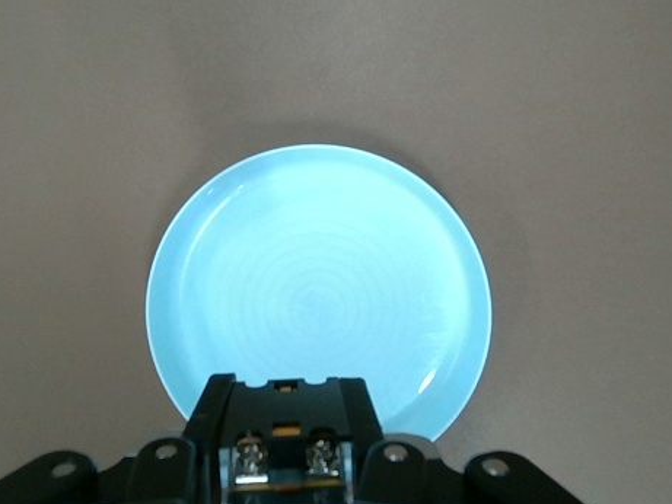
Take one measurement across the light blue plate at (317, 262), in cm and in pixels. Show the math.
Physical span: about 18.2 cm
Edges: (150, 271), (489, 301)
Span in the image = sqrt((489 - 150)^2 + (301 - 271)^2) = 340 px
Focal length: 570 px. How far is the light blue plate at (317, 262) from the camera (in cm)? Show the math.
Depth = focal length * physical span / span in the image = 570 * 18.2 / 340 = 30.5 cm
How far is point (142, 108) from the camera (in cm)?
31.4
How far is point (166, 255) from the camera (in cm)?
30.6
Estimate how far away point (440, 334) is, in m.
0.313
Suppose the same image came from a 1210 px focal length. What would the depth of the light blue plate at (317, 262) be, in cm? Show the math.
Depth = focal length * physical span / span in the image = 1210 * 18.2 / 340 = 64.8 cm
